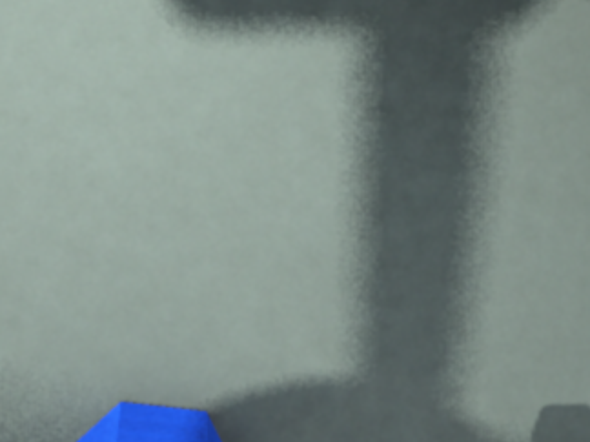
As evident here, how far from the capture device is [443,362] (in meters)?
0.119

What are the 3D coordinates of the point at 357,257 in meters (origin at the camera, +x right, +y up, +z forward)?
(0.009, -0.005, 0.105)

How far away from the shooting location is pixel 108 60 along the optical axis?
8.3 cm

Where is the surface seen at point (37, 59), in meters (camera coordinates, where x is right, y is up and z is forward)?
(-0.032, 0.020, 0.082)

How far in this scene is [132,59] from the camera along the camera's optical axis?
0.084 m

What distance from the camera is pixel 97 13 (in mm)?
80

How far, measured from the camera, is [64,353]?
10.8 centimetres

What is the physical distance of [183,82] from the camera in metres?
0.086

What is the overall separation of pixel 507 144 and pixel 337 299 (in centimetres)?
3.3

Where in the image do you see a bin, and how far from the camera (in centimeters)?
(193, 190), 9.5 centimeters

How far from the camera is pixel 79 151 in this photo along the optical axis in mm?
89

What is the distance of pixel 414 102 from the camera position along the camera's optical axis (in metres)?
0.093
